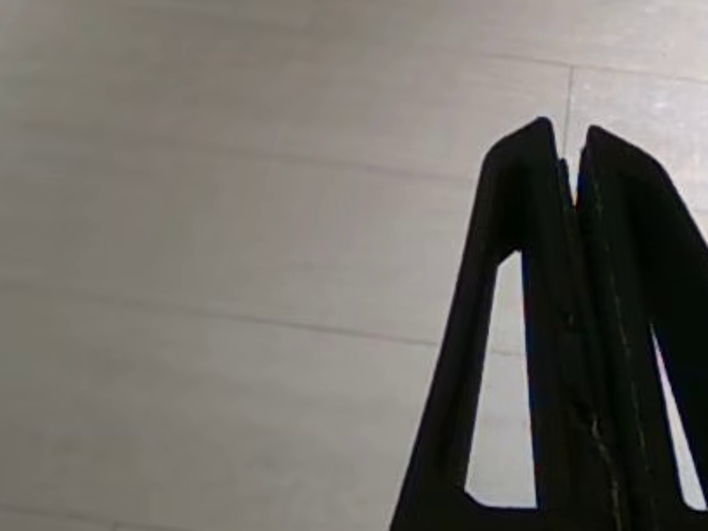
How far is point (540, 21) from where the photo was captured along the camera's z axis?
1.22m

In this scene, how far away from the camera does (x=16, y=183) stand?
1059mm

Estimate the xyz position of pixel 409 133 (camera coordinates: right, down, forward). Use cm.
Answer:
(5.6, -13.1, 110.0)

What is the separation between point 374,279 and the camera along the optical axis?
0.98m

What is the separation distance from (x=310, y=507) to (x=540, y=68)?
555 mm

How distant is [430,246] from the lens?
998 millimetres

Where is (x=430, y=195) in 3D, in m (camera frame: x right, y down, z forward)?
(0.073, -0.066, 1.044)

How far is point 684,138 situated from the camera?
1089mm

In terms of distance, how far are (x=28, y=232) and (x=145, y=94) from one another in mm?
202

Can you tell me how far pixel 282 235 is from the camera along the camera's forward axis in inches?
39.84

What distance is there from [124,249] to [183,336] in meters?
0.11

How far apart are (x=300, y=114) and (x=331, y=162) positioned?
3.03 inches

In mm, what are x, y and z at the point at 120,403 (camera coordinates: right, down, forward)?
(-176, 104, 895)

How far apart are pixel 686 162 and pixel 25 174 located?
0.62 m

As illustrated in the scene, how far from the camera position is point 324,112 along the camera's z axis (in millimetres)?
1120

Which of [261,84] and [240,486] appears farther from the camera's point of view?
[261,84]

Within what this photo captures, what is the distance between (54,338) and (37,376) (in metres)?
0.04

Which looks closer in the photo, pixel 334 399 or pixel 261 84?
pixel 334 399

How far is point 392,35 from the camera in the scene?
1203mm

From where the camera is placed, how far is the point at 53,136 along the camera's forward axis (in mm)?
1099
